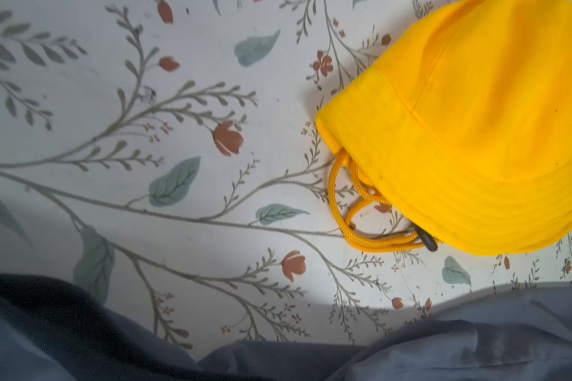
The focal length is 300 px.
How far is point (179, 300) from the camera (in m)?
0.147
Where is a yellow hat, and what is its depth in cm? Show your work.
Position in the image: (480, 119)
Edge pixels: (424, 18), (503, 253)
Apparent span = √((503 − 424)² + (253 − 18)²) = 248 px
True span ≈ 15.6 cm
Distance = focal length × true span / apparent span = 300 × 15.6 / 248 = 18.9 cm
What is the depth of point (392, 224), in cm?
19.3
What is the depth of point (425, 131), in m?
0.178
